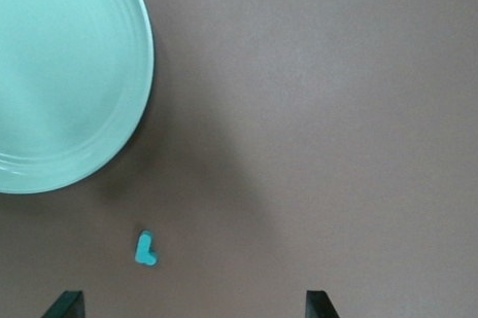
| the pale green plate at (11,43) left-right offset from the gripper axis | Left by 6 inches. |
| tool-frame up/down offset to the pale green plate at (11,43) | Up by 5 inches. |
